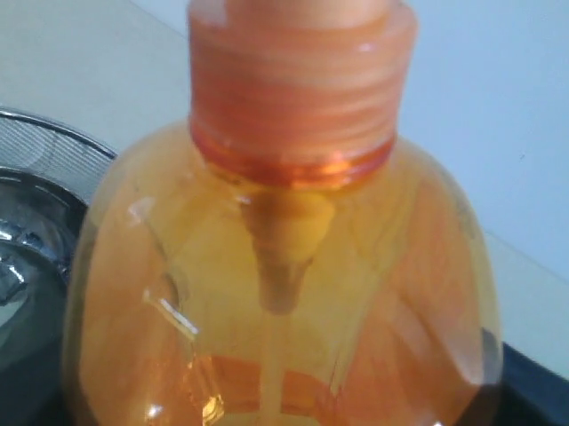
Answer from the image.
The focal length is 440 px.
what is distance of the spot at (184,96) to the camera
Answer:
Roughly 52.4 cm.
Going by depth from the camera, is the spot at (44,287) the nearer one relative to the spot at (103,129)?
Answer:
yes
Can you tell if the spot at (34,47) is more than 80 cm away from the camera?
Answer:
no
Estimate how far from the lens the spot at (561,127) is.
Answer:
The spot at (561,127) sits about 45.6 cm away.
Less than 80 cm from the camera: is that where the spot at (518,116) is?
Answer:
yes
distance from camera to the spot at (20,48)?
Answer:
Close to 47.5 cm.
